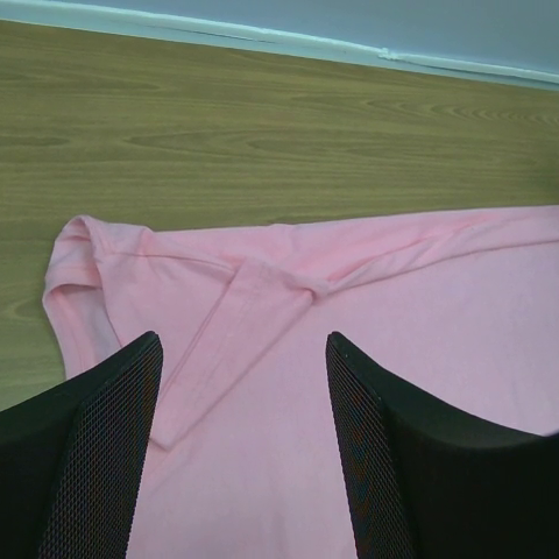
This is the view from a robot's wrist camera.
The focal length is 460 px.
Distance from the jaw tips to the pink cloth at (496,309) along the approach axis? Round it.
19 centimeters
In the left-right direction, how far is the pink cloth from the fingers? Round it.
25 centimeters right
